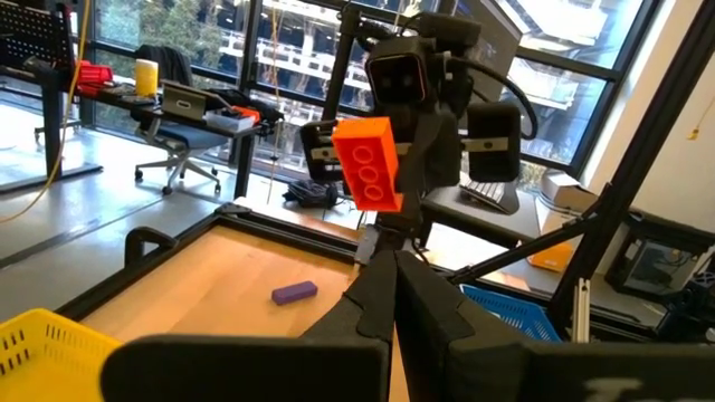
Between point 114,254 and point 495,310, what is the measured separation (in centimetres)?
213.1

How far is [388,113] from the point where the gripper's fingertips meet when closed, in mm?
235

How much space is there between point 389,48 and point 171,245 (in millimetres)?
522

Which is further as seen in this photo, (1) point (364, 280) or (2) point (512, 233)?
(2) point (512, 233)

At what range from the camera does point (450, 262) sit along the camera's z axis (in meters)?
0.849

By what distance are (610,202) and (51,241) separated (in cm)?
253.8

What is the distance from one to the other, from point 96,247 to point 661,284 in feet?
14.189

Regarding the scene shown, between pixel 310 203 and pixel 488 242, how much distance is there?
2.263 m

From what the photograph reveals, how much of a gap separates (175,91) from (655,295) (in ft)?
13.397

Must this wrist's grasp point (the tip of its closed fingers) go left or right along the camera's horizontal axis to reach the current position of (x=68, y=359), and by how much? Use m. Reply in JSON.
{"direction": "left", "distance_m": 0.328}

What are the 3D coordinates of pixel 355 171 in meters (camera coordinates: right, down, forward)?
(-0.003, -0.022, 0.236)

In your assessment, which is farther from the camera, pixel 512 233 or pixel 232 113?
pixel 232 113

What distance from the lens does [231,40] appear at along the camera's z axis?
132.54 inches

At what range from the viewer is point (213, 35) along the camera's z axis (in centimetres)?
336.6

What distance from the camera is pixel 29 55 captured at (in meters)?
1.928

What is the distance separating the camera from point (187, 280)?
586 millimetres

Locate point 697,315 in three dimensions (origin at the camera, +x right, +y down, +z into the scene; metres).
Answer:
(0.673, 0.222, 0.715)

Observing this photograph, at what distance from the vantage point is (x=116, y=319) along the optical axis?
1.559ft

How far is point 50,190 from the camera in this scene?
98.03 inches

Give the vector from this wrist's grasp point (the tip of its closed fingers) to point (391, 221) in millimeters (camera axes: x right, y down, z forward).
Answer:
(53, 16, 631)

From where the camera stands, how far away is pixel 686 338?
73.3cm

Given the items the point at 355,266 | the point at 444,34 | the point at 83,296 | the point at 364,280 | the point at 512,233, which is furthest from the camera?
the point at 512,233

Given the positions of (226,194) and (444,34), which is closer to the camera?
(444,34)

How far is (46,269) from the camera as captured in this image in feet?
5.839

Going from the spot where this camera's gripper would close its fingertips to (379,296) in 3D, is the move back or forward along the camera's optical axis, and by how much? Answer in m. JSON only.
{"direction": "back", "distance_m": 0.035}

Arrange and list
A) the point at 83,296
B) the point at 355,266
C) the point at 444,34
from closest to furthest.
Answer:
the point at 444,34
the point at 83,296
the point at 355,266

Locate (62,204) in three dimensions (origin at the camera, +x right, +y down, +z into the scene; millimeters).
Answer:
(-1965, 3, 2349)
